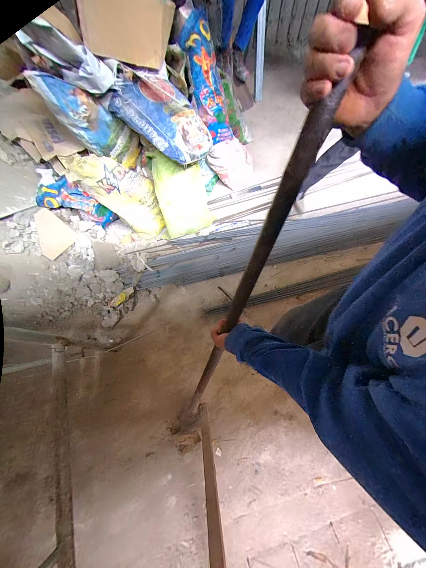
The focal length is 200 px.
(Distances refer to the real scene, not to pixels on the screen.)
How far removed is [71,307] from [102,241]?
48.1 centimetres

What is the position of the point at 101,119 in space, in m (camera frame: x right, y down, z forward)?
(-0.575, -0.849, 1.059)

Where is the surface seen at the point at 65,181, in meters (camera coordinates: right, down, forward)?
(-0.884, -0.617, 1.229)

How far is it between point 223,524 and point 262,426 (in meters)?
0.433

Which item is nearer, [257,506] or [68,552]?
[68,552]

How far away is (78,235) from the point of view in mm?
1356

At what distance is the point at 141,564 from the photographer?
2.877ft

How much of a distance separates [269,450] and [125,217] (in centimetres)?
157.6

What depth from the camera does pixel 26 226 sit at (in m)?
1.198

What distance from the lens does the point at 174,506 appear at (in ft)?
3.124

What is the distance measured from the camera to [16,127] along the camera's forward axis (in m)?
1.172

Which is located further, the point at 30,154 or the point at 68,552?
the point at 30,154

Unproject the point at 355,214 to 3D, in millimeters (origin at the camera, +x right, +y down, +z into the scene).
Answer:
(1072, -521, 1543)

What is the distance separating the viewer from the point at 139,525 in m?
0.922

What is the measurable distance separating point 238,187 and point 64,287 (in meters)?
1.452

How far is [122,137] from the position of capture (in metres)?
1.192

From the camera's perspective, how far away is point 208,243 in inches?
58.42

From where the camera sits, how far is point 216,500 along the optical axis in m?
0.970

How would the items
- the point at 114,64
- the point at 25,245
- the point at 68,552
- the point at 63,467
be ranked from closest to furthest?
the point at 68,552 → the point at 114,64 → the point at 63,467 → the point at 25,245

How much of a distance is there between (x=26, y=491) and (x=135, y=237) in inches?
57.88

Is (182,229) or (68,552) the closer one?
(68,552)

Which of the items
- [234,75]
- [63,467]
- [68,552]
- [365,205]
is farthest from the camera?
[234,75]

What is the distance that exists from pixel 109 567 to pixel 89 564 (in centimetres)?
8.5
